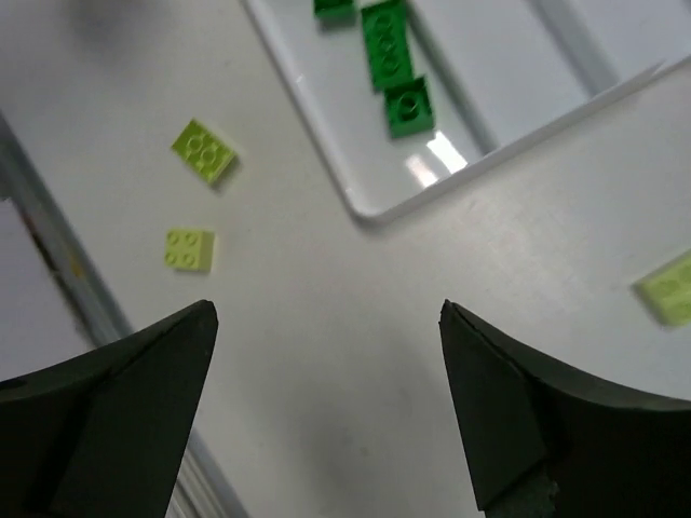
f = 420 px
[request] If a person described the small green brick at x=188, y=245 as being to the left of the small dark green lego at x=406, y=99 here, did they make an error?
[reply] no
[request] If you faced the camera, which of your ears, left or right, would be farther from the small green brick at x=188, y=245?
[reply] left
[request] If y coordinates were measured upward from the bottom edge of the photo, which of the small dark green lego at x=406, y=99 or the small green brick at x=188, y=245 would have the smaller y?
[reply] the small green brick
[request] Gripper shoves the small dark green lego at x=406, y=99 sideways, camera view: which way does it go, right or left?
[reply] right
